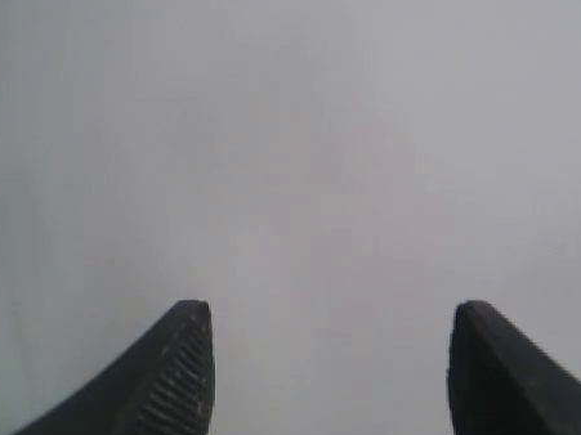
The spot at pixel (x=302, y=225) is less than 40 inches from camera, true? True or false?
true
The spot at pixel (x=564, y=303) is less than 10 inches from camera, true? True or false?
false
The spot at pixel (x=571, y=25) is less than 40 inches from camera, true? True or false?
true
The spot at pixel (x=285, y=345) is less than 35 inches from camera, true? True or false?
true
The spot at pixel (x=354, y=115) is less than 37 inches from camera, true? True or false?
true
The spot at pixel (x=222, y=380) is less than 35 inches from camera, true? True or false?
true
